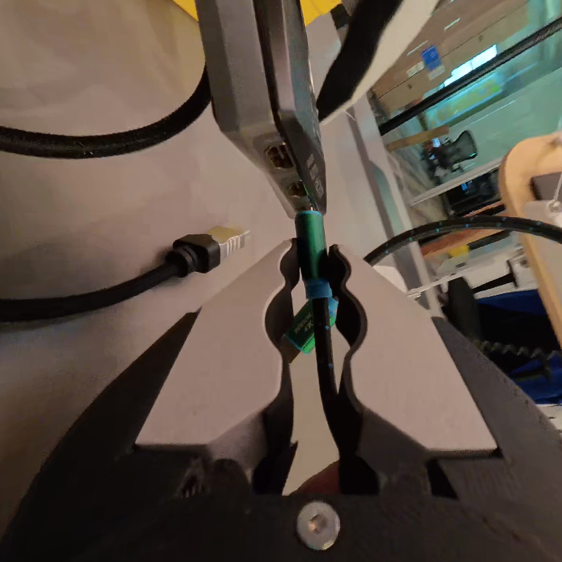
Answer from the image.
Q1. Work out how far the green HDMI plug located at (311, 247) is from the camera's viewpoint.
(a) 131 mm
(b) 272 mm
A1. (a) 131 mm

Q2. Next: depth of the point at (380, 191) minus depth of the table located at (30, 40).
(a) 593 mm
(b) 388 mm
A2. (b) 388 mm

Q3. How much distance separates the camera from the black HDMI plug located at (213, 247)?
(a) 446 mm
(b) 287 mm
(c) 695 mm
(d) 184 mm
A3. (d) 184 mm

